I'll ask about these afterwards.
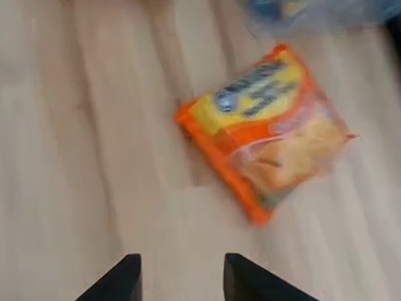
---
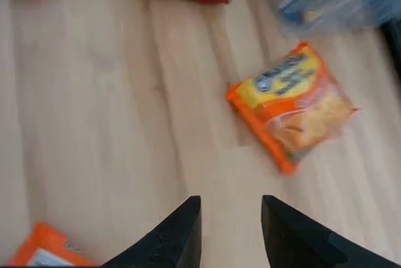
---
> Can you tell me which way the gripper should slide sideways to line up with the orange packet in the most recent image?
right
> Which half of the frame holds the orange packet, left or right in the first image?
right
